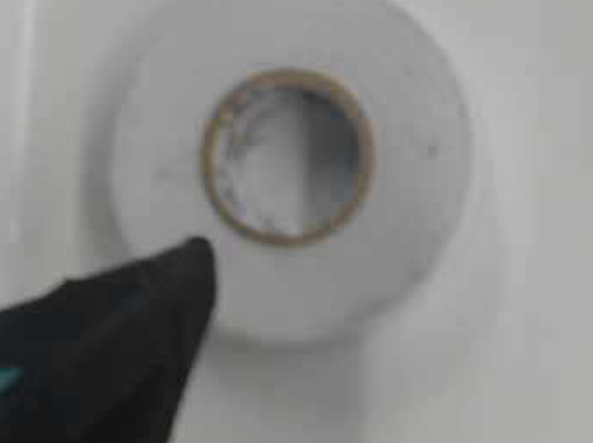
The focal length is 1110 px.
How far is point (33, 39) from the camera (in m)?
0.25
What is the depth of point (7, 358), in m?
0.11
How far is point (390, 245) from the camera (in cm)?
21.6
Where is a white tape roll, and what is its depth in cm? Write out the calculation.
Position in the image: (294, 124)
Edge pixels: (165, 33), (425, 277)
Span in the image = sqrt((425 - 165)**2 + (277 - 33)**2) = 357 px
Actual span ~ 7.3 cm
Depth = focal length * actual span / span in the image = 1110 * 7.3 / 357 = 22.7 cm
